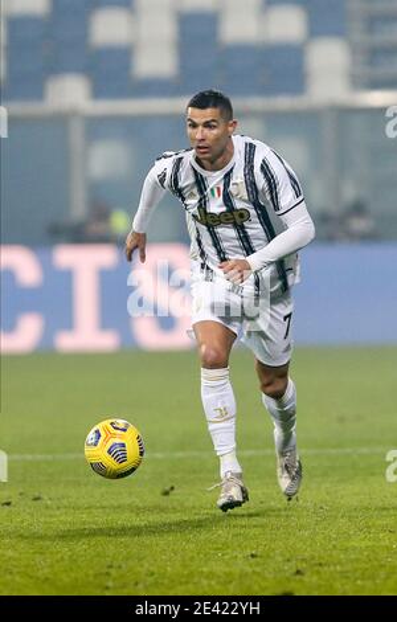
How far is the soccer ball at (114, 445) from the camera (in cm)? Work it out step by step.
Edges: (114, 418), (114, 479)
Physical size ≈ 29.5 cm
Apparent size = 479 - 418 = 61 px
Focal length ≈ 1640 px
Distance from the camera = focal length × physical size / apparent size = 1640 × 29.5 / 61 = 793.1 cm
